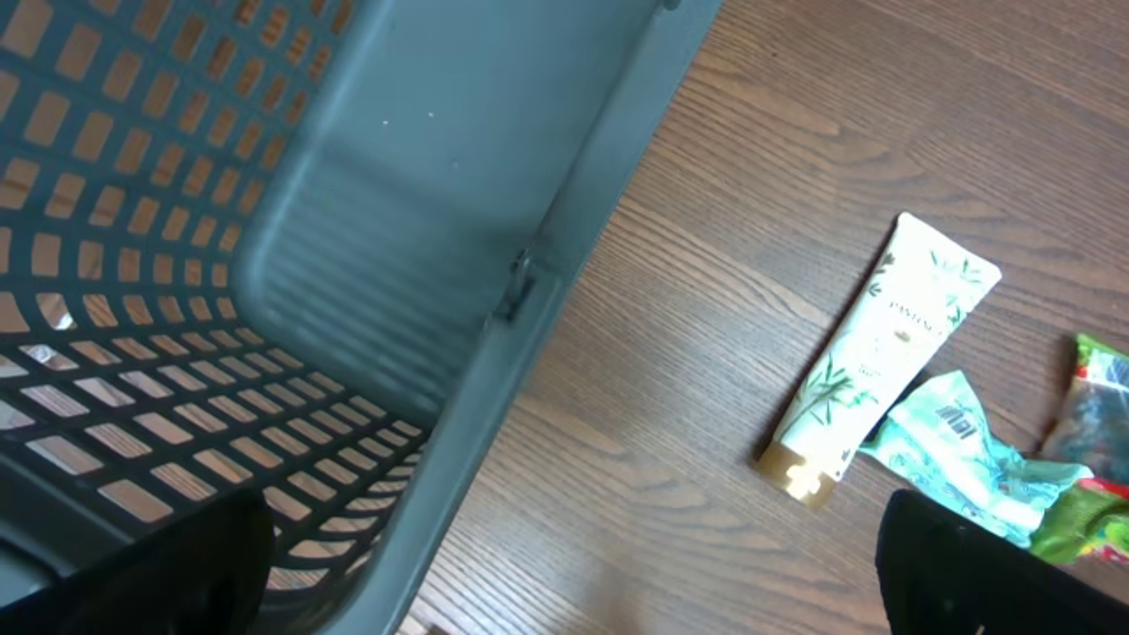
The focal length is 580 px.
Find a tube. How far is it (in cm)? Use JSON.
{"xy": [930, 281], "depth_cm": 39.0}
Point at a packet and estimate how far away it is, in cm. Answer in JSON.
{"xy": [935, 443], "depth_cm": 37.8}
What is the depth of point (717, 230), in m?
0.43
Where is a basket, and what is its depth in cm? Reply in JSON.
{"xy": [314, 177], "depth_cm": 46.3}
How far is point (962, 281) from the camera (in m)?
0.39
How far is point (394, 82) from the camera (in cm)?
45.8
